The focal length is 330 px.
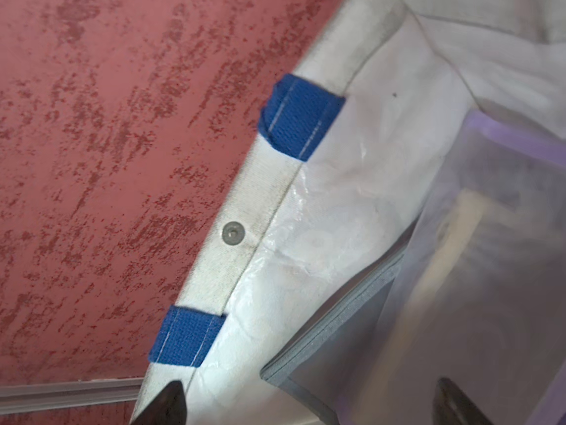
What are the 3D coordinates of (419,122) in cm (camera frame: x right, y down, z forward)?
(8.2, -5.0, 19.5)

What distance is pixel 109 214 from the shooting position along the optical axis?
32.0cm

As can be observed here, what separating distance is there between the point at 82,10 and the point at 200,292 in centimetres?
16.0

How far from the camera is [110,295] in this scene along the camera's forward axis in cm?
44.8

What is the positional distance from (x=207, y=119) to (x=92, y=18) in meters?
0.091

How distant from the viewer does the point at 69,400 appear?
0.698 metres

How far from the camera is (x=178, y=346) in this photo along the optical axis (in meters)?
0.216

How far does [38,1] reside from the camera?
0.586ft

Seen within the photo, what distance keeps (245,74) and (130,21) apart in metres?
0.074

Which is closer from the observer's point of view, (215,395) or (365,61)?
(365,61)

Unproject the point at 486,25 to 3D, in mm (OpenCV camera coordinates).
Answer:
(79, -68, 125)

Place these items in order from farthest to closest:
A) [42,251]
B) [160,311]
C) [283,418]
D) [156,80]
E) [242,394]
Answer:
1. [160,311]
2. [42,251]
3. [283,418]
4. [242,394]
5. [156,80]

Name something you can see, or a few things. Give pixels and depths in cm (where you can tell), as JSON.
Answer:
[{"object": "grey-edged pouch", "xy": [326, 363]}, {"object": "purple mesh pencil pouch", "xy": [553, 251]}, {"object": "canvas bag", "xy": [353, 163], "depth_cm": 19.7}]

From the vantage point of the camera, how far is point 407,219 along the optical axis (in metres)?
0.243

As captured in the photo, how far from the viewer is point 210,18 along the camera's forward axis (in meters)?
0.203

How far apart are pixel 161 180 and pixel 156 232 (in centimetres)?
7.9

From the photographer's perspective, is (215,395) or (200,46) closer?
(200,46)

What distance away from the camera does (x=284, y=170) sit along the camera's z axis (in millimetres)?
190
